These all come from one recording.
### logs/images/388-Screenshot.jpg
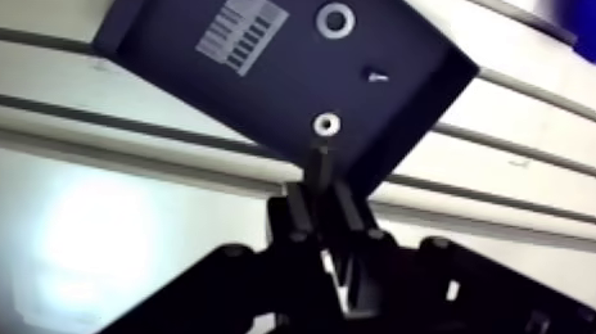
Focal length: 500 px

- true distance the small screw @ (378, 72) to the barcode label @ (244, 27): 0.09 meters
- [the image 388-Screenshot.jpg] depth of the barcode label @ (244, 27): 0.29 meters
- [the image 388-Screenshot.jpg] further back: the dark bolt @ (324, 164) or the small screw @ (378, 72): the small screw
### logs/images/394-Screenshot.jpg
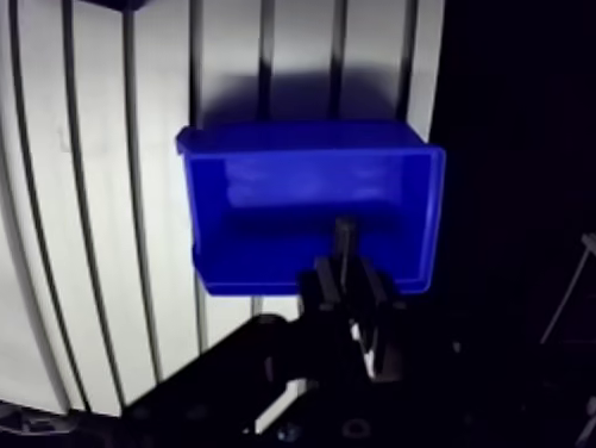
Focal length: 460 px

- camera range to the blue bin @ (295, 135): 0.29 meters
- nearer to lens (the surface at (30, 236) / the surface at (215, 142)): the surface at (215, 142)
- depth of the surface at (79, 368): 0.44 meters
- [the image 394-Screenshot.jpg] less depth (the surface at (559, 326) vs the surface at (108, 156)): the surface at (108, 156)
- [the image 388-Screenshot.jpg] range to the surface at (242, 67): 0.30 meters
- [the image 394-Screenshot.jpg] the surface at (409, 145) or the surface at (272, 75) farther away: the surface at (272, 75)
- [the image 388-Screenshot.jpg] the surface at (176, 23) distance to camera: 0.28 meters
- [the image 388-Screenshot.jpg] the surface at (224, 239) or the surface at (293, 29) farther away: the surface at (224, 239)
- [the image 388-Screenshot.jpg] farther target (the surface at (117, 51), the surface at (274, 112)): the surface at (274, 112)
